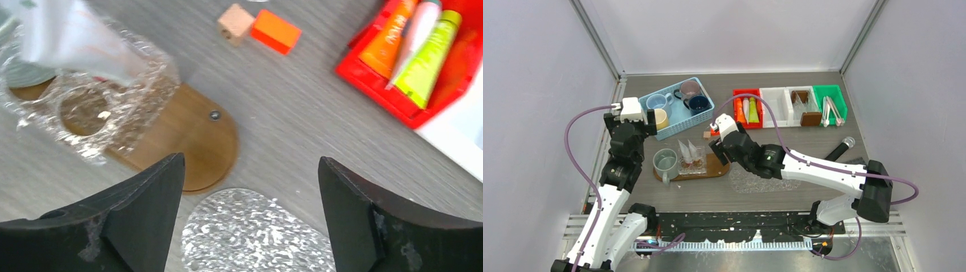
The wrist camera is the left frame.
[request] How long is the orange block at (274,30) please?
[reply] 0.052 m
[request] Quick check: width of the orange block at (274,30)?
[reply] 0.035 m
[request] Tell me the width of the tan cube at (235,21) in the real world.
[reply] 0.038 m
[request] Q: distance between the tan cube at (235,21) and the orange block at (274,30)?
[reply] 0.045 m
